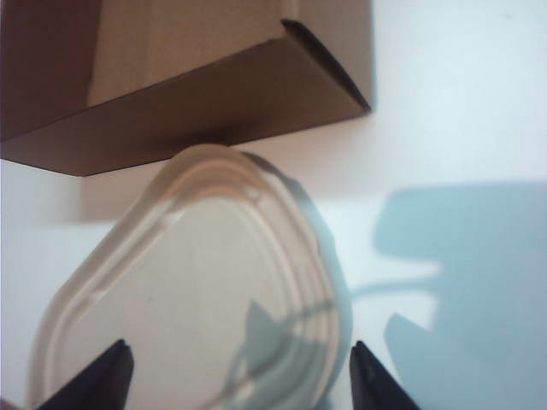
**For alignment with the lid, would you move the gripper left or right?**
left

